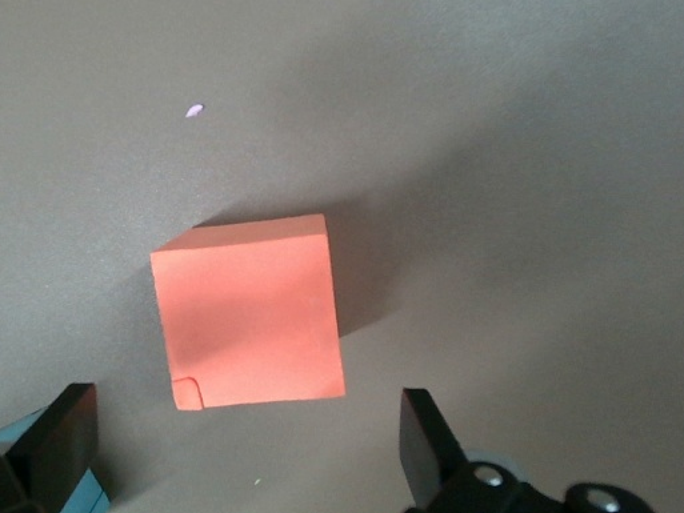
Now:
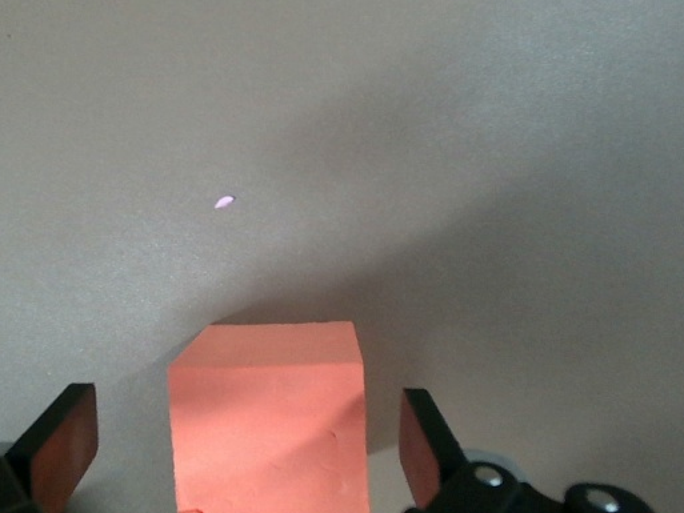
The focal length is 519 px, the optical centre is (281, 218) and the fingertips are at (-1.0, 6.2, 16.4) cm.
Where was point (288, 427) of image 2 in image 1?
[264, 296]
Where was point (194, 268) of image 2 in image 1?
[171, 176]
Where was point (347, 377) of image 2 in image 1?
[313, 249]
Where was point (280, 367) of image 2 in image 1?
[253, 244]
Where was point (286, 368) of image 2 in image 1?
[258, 244]
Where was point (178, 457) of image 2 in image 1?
[167, 333]
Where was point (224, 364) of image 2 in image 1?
[204, 246]
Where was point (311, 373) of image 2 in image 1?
[281, 248]
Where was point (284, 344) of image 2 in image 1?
[258, 231]
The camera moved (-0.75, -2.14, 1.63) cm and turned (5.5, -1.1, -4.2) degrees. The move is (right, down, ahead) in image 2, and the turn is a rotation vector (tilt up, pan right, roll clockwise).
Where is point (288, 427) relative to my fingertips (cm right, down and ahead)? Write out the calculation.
In image 1: (264, 296)
Lens distortion: small
Corrected for the turn = (264, 296) rotated by (-5.5, 1.1, 4.2) degrees = (266, 347)
Shift in y = 347 - 427 = -80 px
Pixels from centre = 347 - 218 = 129 px
Depth = (focal length × move down - pixels from centre × move ahead) / shift = (519 × (-2.14) - 129 × 1.63) / (-80) = (-1110.66 - 210.27) / (-80) = -1320.93 / (-80) = 16.5 cm
Right of the camera = (x - centre x) × depth / focal length = (288 - 281) × 16.5 / 519 = 0.2 cm
Down from the camera = (y - centre y) × depth / focal length = (427 - 218) × 16.5 / 519 = 6.6 cm
Offset = (right, down, depth) - fingertips = (0.2, 6.6, 16.5) - (-1.0, 6.2, 16.4) = (1.2, 0.4, 0.1) cm
If I closed now, would that point be between the fingertips? yes
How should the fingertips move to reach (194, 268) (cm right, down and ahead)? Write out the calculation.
In image 1: (171, 176)
Lens distortion: small
Corrected for the turn = (171, 176) rotated by (-5.5, 1.1, 4.2) degrees = (183, 218)
Shift in y = 218 - 268 = -50 px
Pixels from centre = 218 - 218 = 0 px
Depth = (focal length × move down - pixels from centre × move ahead) / shift = (519 × (-2.14) - 0 × 1.63) / (-50) = (-1110.66 - 0) / (-50) = -1110.66 / (-50) = 22.2 cm
Right of the camera = (x - centre x) × depth / focal length = (194 - 281) × 22.2 / 519 = -3.7 cm
Down from the camera = (y - centre y) × depth / focal length = (268 - 218) × 22.2 / 519 = 2.1 cm
Offset = (right, down, depth) - fingertips = (-3.7, 2.1, 22.2) - (-1.0, 6.2, 16.4) = (-2.7, -4.1, 5.8) cm
If I closed now, would that point be between the fingertips? no
